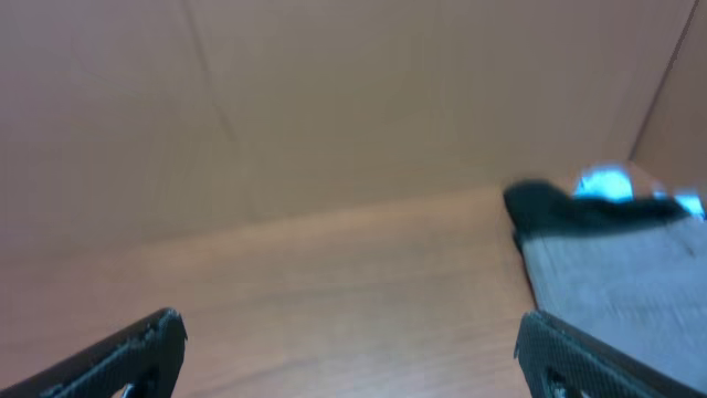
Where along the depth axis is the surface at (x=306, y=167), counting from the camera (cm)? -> 55.7cm
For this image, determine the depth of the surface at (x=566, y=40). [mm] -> 483mm
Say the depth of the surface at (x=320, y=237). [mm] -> 569mm
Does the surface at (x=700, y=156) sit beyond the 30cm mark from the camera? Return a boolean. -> true
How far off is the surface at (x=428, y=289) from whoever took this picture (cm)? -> 47.2cm
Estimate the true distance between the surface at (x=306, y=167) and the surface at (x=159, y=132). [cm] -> 21.0cm
